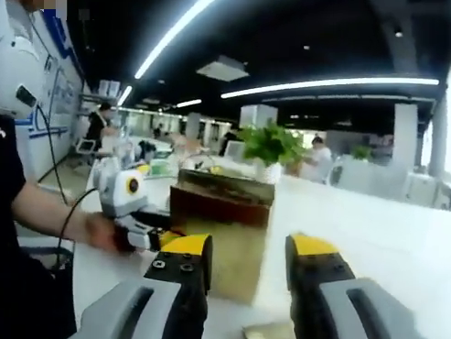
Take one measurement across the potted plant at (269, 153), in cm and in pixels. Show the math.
Physical span ~ 28.5 cm
Endpoints: (250, 158), (302, 145)
Span in the image = sqrt((302 - 250)**2 + (158 - 145)**2) = 54 px
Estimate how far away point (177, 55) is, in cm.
378.3
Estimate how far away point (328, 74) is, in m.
3.856
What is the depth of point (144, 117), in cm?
517.9
